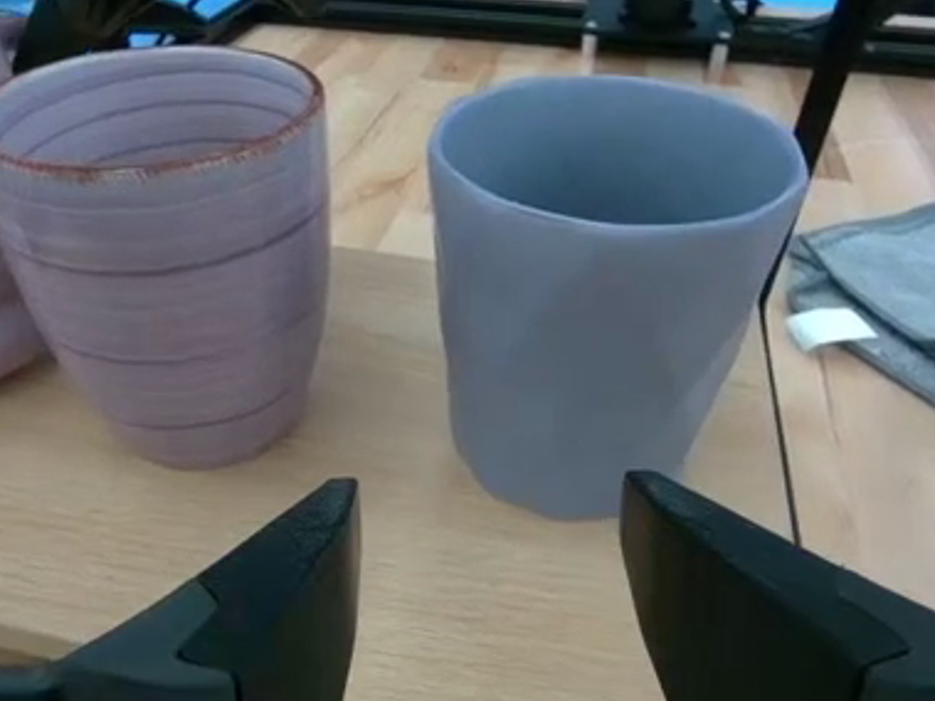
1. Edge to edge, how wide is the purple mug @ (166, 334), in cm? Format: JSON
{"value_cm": 8.0}
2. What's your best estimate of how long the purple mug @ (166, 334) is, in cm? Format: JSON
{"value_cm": 12.2}
